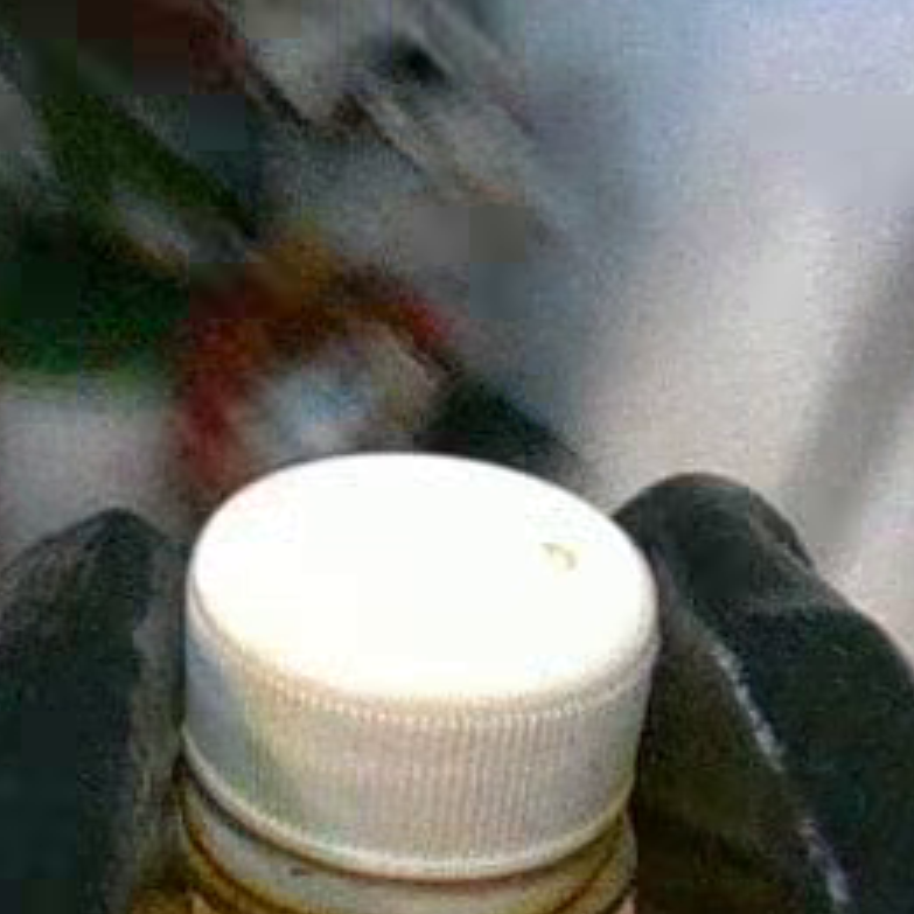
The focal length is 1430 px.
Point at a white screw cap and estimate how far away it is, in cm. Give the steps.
Location: (414, 646)
Edges: (187, 668), (649, 668)
Apparent span = 649 - 187 = 462 px
Actual span: about 2.5 cm
Distance = focal length * actual span / apparent span = 1430 * 2.5 / 462 = 7.7 cm
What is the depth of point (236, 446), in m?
0.530
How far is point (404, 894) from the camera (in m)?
0.076
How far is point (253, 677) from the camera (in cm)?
7.4
